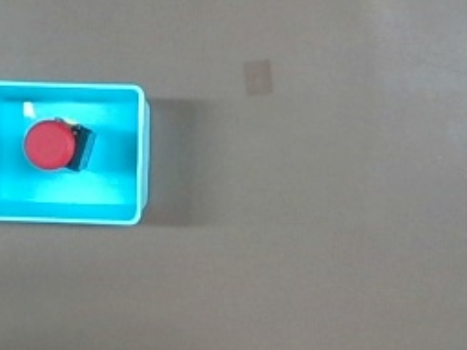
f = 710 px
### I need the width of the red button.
Close to 4 cm.

